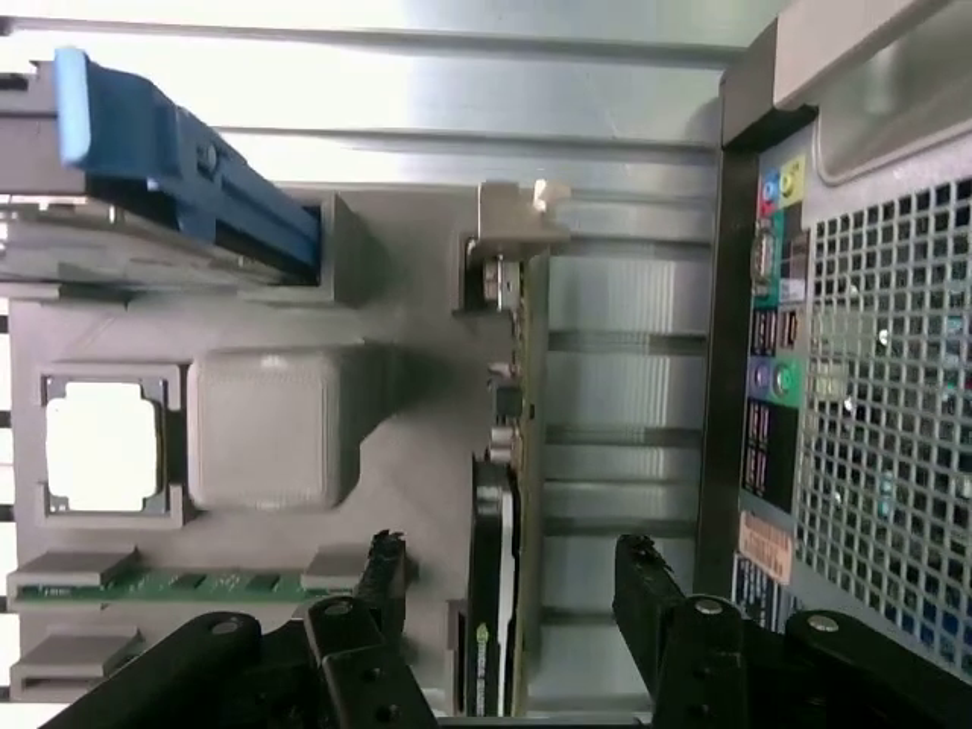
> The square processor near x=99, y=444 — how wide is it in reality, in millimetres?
about 42 mm
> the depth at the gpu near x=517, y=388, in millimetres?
about 177 mm
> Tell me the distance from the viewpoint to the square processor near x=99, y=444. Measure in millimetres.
about 227 mm
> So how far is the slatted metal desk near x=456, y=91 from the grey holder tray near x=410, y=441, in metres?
about 0.145 m
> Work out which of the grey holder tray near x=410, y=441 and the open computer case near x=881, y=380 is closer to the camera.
the open computer case
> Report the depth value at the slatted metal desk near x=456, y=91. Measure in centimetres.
about 24.4 cm
